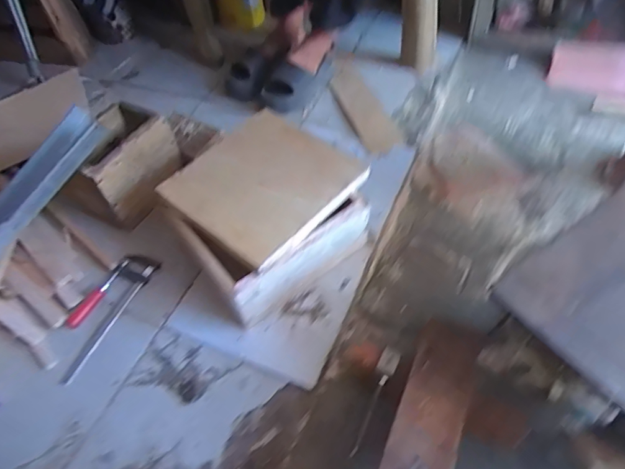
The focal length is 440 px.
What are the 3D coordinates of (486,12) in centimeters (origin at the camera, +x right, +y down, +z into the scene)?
(46.6, -59.5, 118.1)

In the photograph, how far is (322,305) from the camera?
78.0 centimetres

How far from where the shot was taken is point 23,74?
120.3 centimetres

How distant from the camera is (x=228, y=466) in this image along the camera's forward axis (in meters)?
0.643

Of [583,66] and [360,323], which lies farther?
[583,66]

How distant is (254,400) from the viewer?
27.23 inches

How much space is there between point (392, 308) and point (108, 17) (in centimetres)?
114.5

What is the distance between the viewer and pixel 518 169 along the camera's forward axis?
0.942 m

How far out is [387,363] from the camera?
25.14 inches

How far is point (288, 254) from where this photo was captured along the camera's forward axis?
0.702 meters

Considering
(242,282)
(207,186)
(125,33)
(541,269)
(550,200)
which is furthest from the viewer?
(125,33)

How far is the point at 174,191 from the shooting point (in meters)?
0.742

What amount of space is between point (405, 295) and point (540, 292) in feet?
1.007

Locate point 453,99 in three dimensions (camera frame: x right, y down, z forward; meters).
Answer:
(0.354, -0.339, 1.107)

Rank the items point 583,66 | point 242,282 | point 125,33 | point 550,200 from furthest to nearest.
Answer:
1. point 125,33
2. point 583,66
3. point 550,200
4. point 242,282

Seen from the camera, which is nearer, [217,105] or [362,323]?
[362,323]

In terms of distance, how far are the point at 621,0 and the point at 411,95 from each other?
0.574 m

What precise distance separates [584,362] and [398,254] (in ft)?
1.372

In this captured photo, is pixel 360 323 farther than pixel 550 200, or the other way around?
pixel 550 200

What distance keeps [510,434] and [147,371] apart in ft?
1.804

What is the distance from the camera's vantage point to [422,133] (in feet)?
3.405

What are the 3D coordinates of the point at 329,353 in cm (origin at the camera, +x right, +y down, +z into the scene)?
(2.8, 19.6, 73.6)

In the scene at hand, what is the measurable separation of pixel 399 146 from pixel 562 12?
2.073 feet
